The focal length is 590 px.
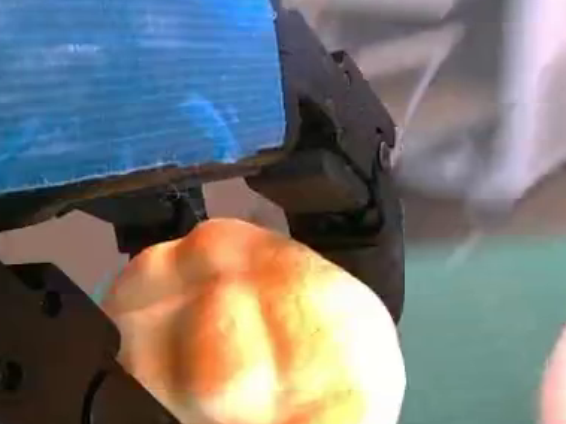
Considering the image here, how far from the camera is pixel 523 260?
1.150 ft

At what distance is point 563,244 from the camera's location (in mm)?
359

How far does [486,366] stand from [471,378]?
11mm

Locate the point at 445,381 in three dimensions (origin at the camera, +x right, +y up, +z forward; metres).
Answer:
(0.080, -0.083, 0.281)

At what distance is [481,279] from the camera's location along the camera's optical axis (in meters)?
0.341

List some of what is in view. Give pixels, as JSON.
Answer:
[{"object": "roll", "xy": [254, 375]}]

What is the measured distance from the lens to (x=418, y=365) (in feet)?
0.961

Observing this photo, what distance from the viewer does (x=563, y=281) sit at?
1.084 feet

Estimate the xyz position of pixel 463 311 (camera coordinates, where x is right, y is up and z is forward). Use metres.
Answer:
(0.100, -0.055, 0.321)

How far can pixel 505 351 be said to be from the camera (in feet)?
0.961

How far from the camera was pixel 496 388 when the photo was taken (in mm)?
274

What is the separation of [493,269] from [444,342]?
0.227 ft

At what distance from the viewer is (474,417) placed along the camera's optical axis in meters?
0.262
